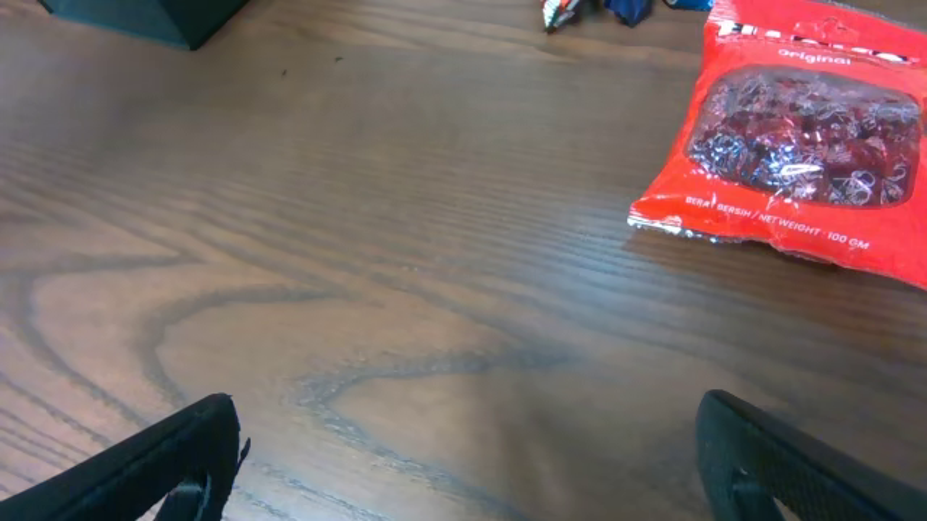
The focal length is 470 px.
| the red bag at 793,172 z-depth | 18.0 centimeters |
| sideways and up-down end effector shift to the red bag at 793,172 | right: 12.9 centimeters; up: 2.6 centimeters |
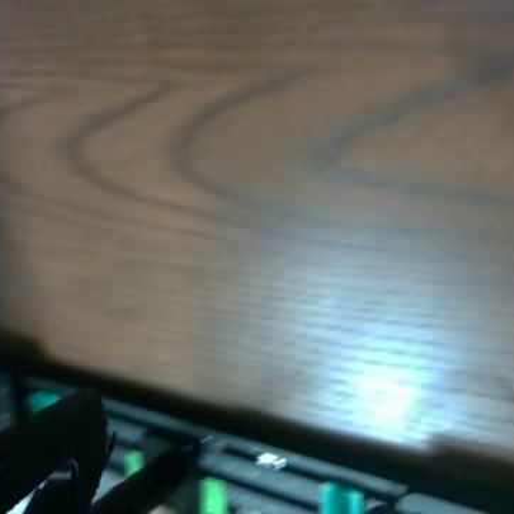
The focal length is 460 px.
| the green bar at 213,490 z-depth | 29.2 centimeters |
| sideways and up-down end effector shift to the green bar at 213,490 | left: 7.2 centimeters; down: 18.6 centimeters |
